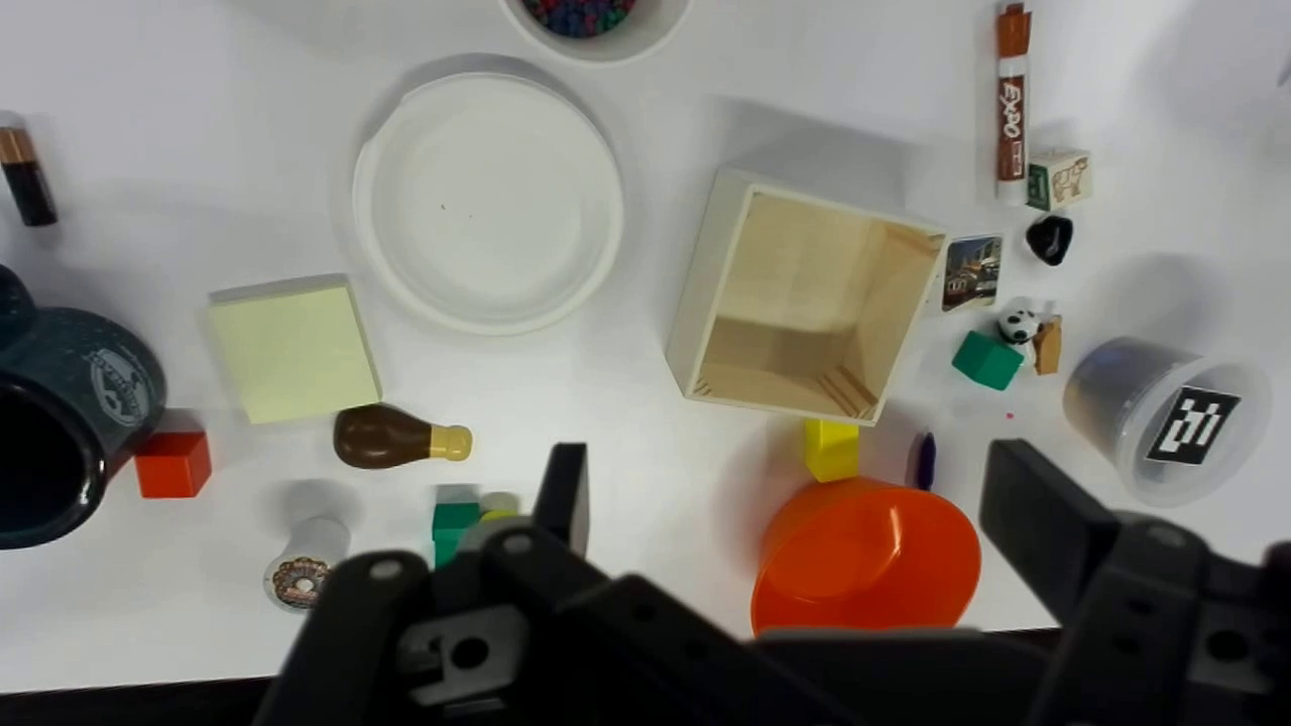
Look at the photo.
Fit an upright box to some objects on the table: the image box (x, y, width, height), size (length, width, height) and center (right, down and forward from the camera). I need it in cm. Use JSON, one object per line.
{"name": "brown bottle toy", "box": [334, 404, 139, 65], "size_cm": [8.3, 3.7, 1.9], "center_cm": [-15.5, 4.5, 47.7]}
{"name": "wooden box", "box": [667, 169, 278, 257], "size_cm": [14.4, 13.4, 5.9], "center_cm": [9.6, -3.9, 46.7]}
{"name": "green cube", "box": [952, 331, 73, 60], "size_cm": [3.2, 3.2, 2.7], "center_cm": [24.5, -0.2, 53.2]}

